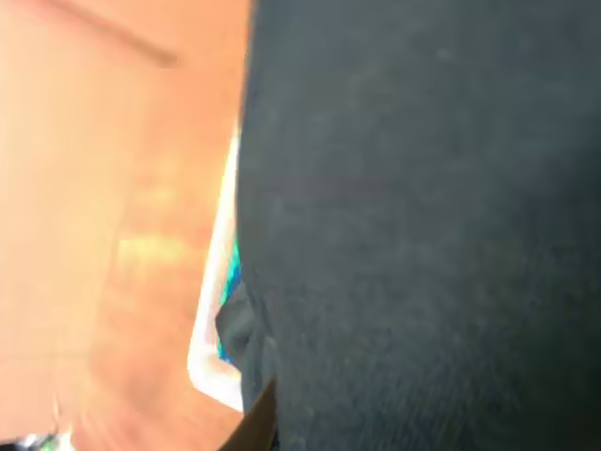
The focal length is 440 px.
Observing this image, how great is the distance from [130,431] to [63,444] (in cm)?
29.1

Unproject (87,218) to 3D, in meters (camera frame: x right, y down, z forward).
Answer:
(-0.428, -0.015, 0.930)

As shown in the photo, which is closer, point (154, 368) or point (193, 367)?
point (193, 367)

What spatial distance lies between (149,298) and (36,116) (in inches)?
16.11

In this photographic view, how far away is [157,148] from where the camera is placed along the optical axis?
90.7cm

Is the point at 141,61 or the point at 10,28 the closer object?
the point at 10,28

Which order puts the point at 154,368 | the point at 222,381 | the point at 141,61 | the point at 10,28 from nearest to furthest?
1. the point at 222,381
2. the point at 154,368
3. the point at 10,28
4. the point at 141,61

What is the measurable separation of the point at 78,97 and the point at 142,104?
0.404 feet

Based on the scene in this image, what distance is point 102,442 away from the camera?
0.81 meters

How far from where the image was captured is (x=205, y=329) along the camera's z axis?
0.42 meters

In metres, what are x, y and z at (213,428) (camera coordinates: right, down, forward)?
(-0.112, 0.268, 0.588)

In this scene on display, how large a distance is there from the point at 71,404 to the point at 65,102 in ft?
1.97

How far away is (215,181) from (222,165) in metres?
0.03

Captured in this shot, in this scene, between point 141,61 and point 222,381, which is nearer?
point 222,381

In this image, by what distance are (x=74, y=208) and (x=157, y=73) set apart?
336mm

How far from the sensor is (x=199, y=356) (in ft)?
1.37

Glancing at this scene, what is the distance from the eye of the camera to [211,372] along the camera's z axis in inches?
15.87

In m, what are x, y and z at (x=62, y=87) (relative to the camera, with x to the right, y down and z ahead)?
(-0.455, -0.265, 0.881)

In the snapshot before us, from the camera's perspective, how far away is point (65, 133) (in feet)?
2.92

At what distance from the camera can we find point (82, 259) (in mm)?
930

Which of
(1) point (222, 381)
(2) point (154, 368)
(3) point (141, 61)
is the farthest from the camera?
(3) point (141, 61)

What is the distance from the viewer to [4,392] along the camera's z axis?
86.0 centimetres

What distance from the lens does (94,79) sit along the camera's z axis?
914 millimetres
